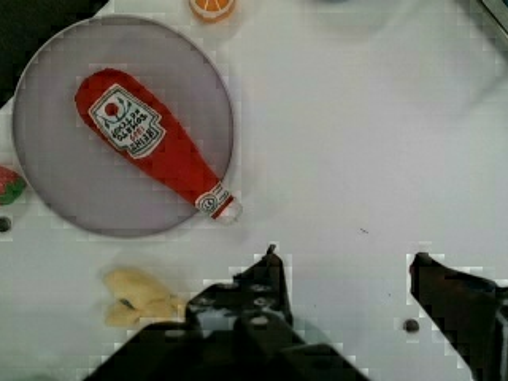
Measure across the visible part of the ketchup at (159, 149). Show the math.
True size: about 6.2 cm
Edges: (142, 169), (180, 126)
Size in pixels = sqrt((180 - 142)^2 + (169 - 126)^2) = 57 px
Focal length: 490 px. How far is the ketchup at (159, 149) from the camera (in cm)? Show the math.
Depth = focal length * true size / size in pixels = 490 * 6.2 / 57 = 53.3 cm
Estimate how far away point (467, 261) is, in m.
0.571
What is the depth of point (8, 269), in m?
0.560
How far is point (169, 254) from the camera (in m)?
0.565
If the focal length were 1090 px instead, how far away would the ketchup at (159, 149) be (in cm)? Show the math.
Depth = focal length * true size / size in pixels = 1090 * 6.2 / 57 = 118.6 cm
